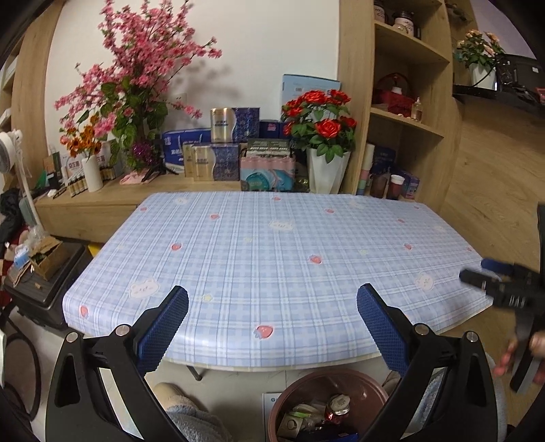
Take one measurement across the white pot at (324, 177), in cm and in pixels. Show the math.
True size ≈ 14.0 cm
Opposite edges: (308, 170), (344, 174)
Size in pixels = √((344 − 308)² + (174 − 170)²) = 36 px
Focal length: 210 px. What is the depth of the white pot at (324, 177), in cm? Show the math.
Distance from the camera = focal length × true size ÷ size in pixels = 210 × 14.0 ÷ 36 = 81.7 cm
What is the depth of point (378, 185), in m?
0.83
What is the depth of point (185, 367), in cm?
60.6
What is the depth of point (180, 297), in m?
0.10
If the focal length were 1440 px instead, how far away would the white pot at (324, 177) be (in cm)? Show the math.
Distance from the camera = focal length × true size ÷ size in pixels = 1440 × 14.0 ÷ 36 = 560.0 cm
